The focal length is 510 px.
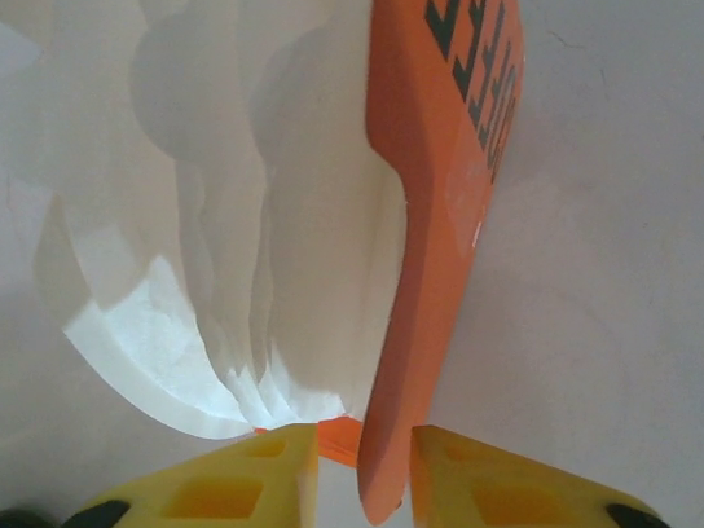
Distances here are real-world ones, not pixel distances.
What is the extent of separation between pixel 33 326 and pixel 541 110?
0.658ft

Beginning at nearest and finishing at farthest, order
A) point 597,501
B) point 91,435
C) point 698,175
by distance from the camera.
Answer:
point 597,501, point 698,175, point 91,435

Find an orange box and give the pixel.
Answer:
(444, 152)

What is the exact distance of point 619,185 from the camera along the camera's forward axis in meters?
0.15

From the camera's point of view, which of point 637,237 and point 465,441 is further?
point 637,237

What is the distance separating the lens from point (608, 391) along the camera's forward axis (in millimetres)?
150

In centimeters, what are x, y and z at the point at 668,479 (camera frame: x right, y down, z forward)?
(9.2, 6.3, 14.5)

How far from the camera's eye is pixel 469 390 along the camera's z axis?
0.16 metres

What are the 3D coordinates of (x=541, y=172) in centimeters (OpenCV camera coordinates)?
(6.0, -2.9, 15.9)

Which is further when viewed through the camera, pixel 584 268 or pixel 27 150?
pixel 27 150

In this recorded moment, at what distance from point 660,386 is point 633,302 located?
26mm

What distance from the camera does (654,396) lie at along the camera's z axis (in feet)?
0.48

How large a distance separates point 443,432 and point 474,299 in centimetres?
8.1

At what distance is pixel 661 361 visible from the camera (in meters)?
0.15

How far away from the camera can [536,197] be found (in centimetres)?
15.9

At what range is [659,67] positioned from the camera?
15.4 centimetres

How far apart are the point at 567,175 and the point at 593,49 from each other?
0.134 feet

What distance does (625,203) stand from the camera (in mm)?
153
